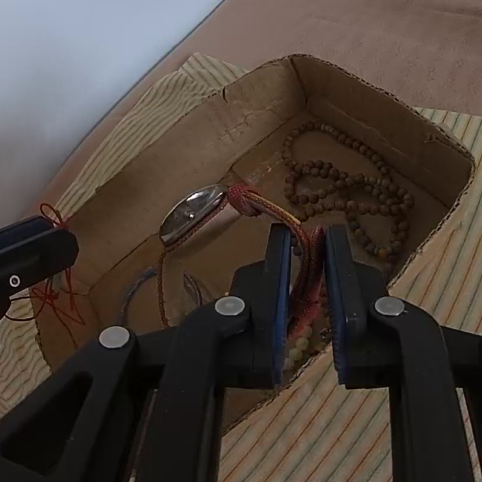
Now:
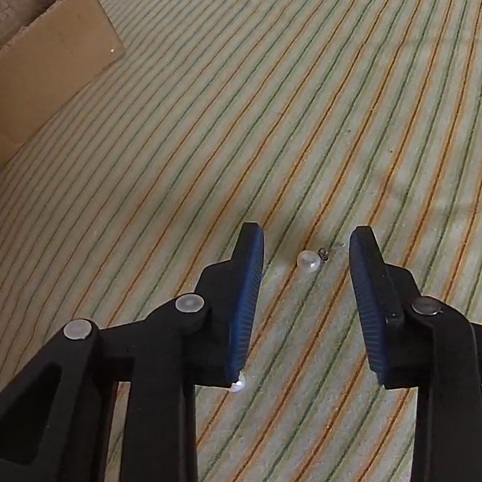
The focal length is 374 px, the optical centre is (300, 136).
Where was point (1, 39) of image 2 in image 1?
[232, 161]
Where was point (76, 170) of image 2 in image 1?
hidden
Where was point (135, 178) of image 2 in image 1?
out of view
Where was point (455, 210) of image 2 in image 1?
out of view
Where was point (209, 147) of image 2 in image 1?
out of view
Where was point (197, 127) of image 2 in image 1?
out of view
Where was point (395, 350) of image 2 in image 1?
on the gripper
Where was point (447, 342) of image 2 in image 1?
on the gripper
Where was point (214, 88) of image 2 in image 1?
out of view
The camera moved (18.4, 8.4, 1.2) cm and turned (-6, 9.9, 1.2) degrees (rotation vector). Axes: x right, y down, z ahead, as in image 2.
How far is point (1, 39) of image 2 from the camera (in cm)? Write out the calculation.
In image 1: (232, 161)
Lens distortion: too large to triangulate
Depth by eye ≈ 26.2 cm
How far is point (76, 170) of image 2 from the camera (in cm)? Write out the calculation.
In image 1: hidden, so can't triangulate
Depth by eye ≈ 17.3 cm
